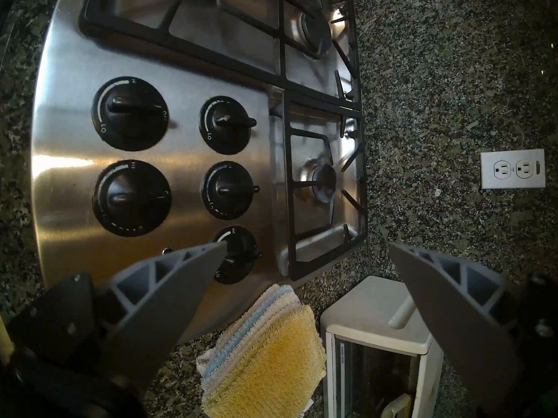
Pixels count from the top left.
Comparing the black knobs with the steel stove, the object at greater depth is the black knobs.
In reality, one of the black knobs is 68 millimetres wide.
